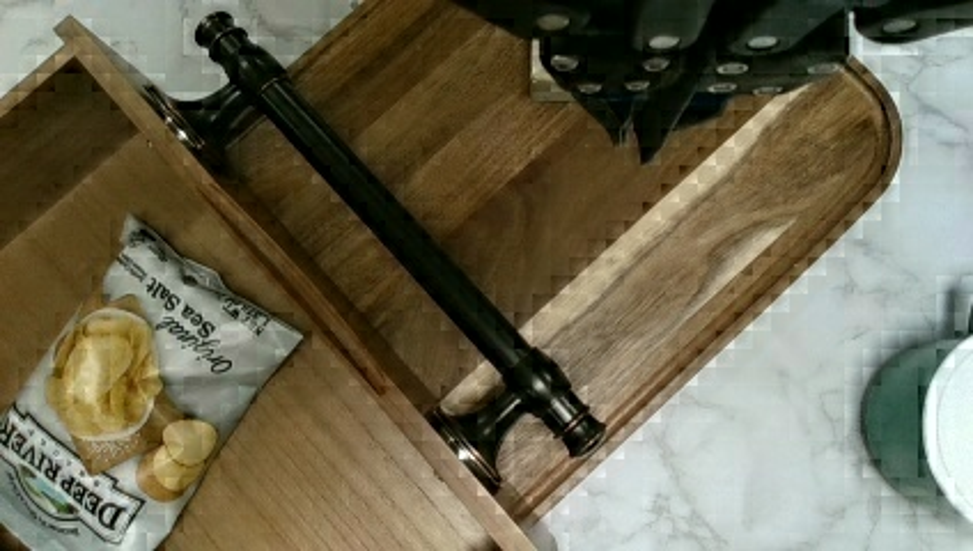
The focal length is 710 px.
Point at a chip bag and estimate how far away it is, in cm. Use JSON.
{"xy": [159, 361], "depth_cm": 36.4}
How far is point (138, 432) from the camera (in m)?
0.36
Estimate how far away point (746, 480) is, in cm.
42.1
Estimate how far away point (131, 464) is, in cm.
36.0
